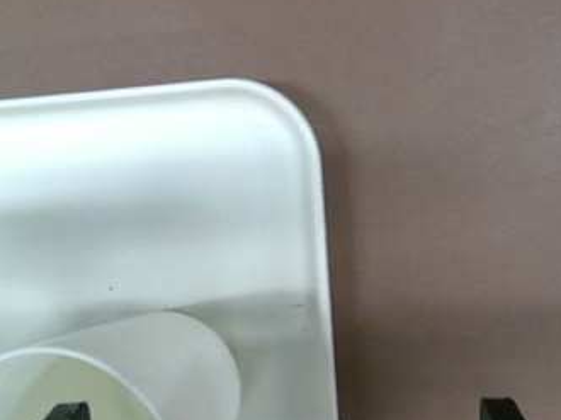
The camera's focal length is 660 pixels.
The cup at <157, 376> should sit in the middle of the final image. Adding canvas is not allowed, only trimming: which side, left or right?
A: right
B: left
A
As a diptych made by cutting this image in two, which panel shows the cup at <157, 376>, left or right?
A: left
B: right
A
